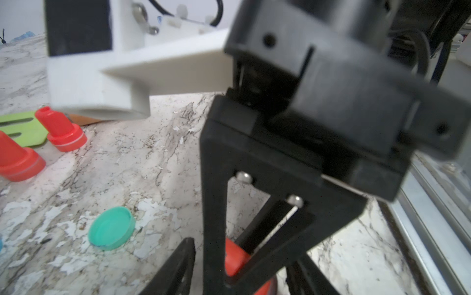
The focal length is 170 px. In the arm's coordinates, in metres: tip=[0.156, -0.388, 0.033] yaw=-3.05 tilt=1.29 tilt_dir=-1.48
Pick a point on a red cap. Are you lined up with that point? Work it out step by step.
Red cap: at (66, 135)
Where the gripper would land if lowered straight down: (236, 259)
Error right in the image: about -0.169 m
Error up in the image: about 0.093 m
Image right, in the arm's axes = (cos(yaw), sin(yaw)) = (cos(-3.05), sin(-3.05)) = (-0.996, -0.091)
Image up, in the arm's axes = (-sin(yaw), cos(yaw)) = (0.091, -0.996)
Move = error right * image right + error up * image up = -0.169 * (-0.996, -0.091) + 0.093 * (0.091, -0.996) = (0.177, -0.077) m
Target = tip + move = (0.156, -0.388) + (0.177, -0.077) = (0.333, -0.465) m
Distance to move = sqrt(0.177^2 + (-0.077)^2) = 0.193 m
Lined up (within 0.02 m)? 0.193 >= 0.02, so no
